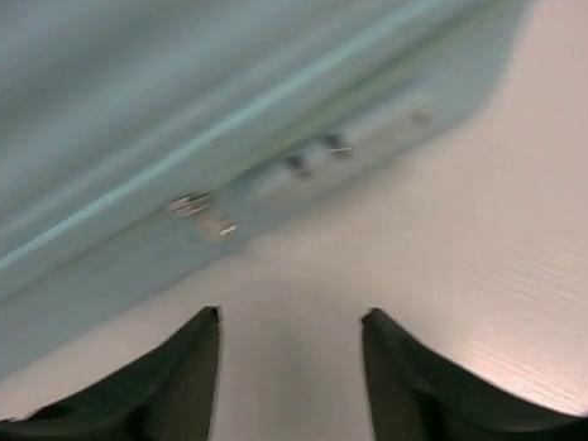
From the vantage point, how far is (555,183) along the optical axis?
0.867 ft

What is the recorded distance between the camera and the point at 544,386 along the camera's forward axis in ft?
0.78

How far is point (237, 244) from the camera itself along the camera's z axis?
28.5 centimetres

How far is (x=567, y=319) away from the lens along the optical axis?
0.24m

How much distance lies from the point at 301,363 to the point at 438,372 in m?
0.18

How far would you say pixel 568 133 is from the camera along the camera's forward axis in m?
0.27

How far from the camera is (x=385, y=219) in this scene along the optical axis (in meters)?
0.28

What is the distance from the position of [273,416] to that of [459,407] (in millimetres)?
207

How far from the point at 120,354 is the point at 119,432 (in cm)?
24.7

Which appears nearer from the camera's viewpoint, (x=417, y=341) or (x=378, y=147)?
(x=417, y=341)

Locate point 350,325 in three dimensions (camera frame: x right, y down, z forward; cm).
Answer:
(3.1, 5.7, 26.6)

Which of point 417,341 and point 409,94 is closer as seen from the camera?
point 417,341

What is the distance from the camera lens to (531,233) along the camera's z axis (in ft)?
0.85

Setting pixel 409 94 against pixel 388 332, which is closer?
pixel 388 332

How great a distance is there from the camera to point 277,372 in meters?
0.27

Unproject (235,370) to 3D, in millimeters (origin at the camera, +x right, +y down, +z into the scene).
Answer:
(-32, 84, 273)

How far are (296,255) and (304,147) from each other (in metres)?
0.10

